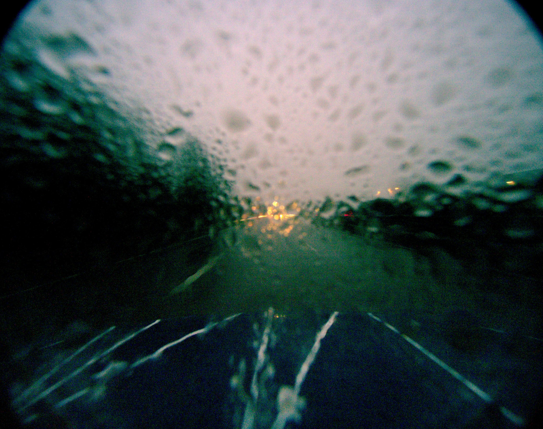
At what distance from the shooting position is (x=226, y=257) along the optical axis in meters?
7.75

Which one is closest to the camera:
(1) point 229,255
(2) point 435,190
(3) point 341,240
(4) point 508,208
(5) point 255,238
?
(1) point 229,255

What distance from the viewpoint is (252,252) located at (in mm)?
8441

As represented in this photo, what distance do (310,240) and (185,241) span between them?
867 centimetres

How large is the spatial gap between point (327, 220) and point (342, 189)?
787 inches

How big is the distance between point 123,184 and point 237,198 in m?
37.9

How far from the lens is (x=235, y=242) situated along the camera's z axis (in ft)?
39.8

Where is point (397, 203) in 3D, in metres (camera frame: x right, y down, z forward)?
(22.72, -2.33, 34.59)

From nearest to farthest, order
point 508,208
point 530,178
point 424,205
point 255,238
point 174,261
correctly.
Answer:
point 174,261, point 255,238, point 508,208, point 424,205, point 530,178

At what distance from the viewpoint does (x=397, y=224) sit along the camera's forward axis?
11111 mm

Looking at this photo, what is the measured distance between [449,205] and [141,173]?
3206 cm

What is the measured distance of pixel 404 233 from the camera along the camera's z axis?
29.8 ft

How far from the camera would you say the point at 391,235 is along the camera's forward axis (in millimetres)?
11011

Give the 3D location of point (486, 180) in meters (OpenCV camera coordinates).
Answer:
(66.44, -11.32, 59.24)

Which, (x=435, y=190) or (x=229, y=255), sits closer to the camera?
(x=229, y=255)

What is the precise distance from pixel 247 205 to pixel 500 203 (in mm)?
67722

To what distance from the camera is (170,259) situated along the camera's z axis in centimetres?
778

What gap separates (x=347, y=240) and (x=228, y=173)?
27.6 m

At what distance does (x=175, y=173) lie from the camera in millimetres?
22793

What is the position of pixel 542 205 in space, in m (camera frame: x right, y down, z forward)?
(20.70, -0.84, 14.61)

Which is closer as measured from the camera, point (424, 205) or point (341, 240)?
point (341, 240)

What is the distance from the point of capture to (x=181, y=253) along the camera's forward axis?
8950 millimetres

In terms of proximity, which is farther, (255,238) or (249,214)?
(249,214)
